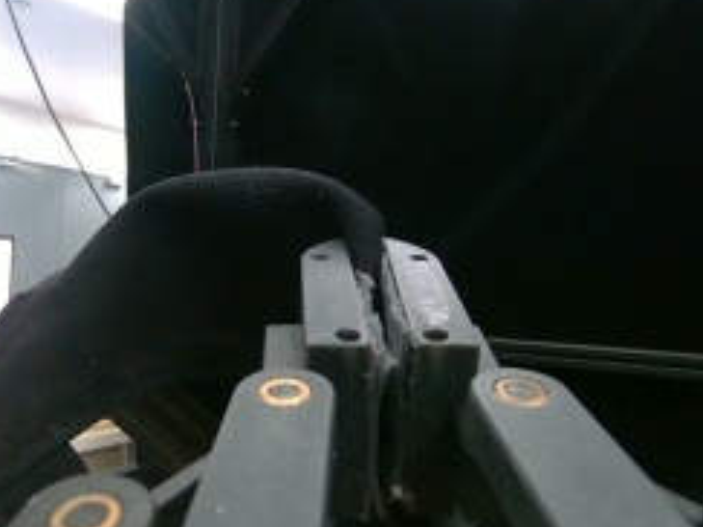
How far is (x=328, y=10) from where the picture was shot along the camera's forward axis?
1.410 metres

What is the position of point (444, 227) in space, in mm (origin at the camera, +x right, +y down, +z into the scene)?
(182, -73, 1284)

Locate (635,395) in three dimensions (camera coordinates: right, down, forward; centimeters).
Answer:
(47.9, 22.4, 111.2)

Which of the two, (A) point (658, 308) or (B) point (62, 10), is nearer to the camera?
(A) point (658, 308)

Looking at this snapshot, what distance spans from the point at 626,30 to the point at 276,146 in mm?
772

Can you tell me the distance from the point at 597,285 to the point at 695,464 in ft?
1.064

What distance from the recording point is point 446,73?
126.6 cm

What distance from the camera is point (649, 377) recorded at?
109.8cm

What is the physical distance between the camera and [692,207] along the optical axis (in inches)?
41.82

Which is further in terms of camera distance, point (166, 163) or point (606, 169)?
point (166, 163)

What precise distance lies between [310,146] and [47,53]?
3.425 metres

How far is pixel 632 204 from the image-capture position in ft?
3.632

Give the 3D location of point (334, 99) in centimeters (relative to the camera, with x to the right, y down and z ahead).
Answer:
(-4.2, -36.7, 140.7)

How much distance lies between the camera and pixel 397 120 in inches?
52.15

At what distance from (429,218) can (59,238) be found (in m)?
4.078

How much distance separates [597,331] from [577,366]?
0.072 metres

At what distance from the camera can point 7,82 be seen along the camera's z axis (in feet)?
14.170

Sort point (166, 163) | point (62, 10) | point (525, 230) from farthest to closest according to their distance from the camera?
point (62, 10)
point (166, 163)
point (525, 230)

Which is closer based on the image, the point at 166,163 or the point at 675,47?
the point at 675,47

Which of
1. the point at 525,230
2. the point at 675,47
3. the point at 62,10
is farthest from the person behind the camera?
the point at 62,10

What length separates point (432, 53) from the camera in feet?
4.205

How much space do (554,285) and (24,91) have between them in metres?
4.540

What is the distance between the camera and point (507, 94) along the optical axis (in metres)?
1.205
